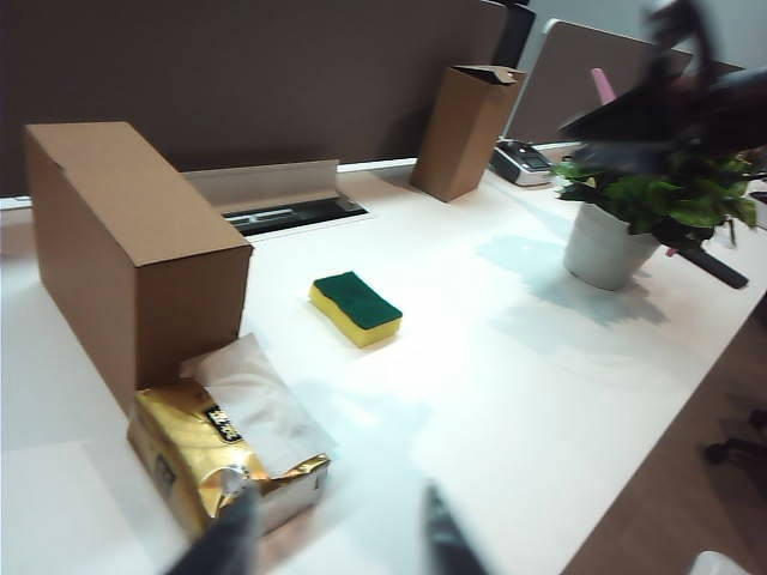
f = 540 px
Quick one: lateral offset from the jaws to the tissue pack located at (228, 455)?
left: 4.5 in
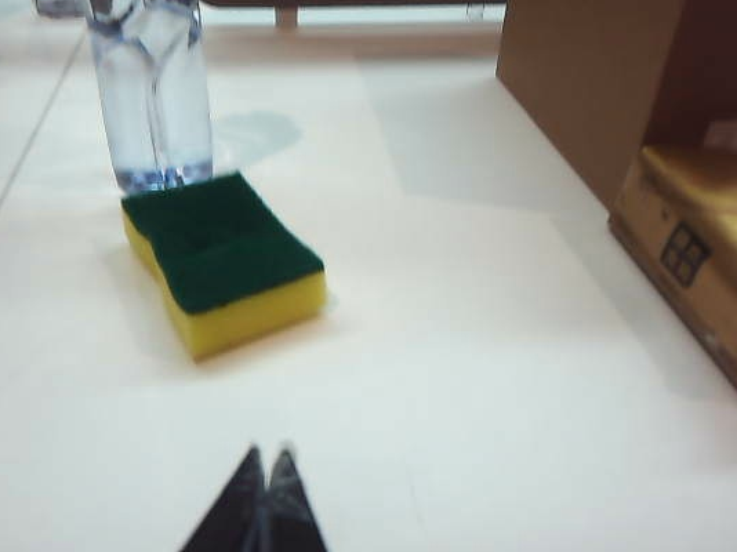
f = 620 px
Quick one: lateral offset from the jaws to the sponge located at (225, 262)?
left: 1.6 in
